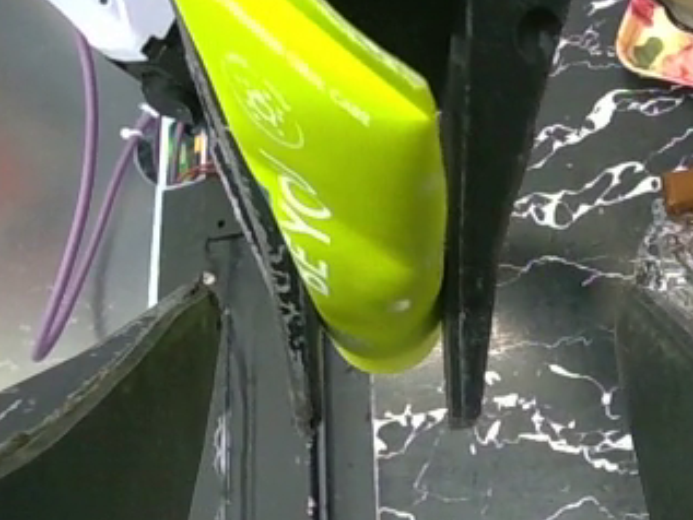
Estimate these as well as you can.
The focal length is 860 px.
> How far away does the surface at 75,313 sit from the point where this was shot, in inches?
approx. 26.8 inches
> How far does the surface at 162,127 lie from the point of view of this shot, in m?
approx. 0.705 meters
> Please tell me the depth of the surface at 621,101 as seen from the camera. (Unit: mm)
approx. 555 millimeters
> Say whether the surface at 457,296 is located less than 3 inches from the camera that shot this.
no
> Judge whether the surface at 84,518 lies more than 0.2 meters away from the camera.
no
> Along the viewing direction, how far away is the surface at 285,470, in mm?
approx. 568 millimeters
